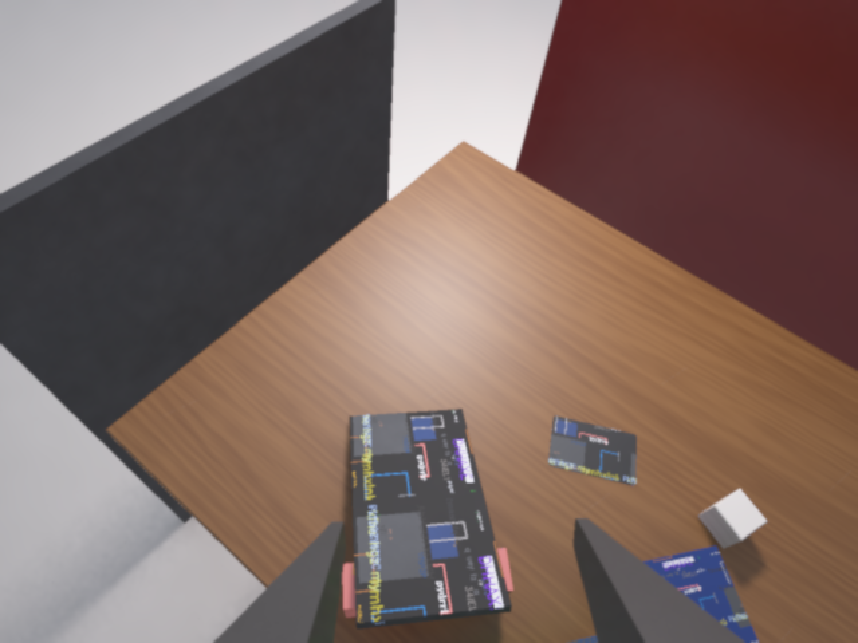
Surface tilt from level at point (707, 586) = 0°
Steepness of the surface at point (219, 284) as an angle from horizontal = 90°
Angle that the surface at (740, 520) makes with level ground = 0°
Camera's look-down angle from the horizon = 56°
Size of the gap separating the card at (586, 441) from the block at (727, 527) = 6.2 centimetres
